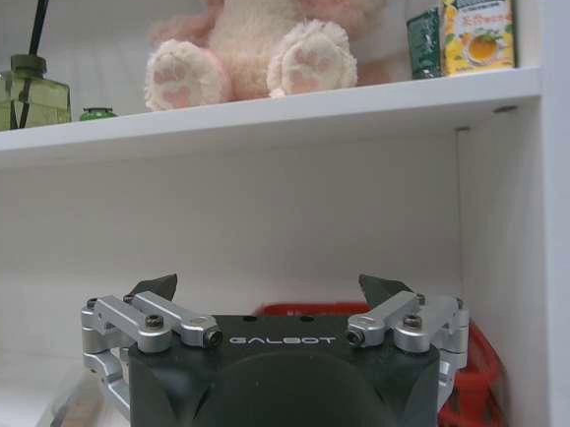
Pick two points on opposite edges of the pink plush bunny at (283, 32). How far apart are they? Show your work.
Physical size ≈ 22.6 cm
Edges: (154, 32), (363, 32)
Size in the image = 363 - 154 = 209 px
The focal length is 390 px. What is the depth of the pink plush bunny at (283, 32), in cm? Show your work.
Depth = focal length × physical size / size in the image = 390 × 22.6 / 209 = 42.2 cm
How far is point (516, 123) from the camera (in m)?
0.279
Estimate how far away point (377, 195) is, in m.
0.495
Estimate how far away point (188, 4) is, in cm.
55.5
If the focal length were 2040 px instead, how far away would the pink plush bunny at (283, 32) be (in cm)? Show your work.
Depth = focal length × physical size / size in the image = 2040 × 22.6 / 209 = 220.6 cm
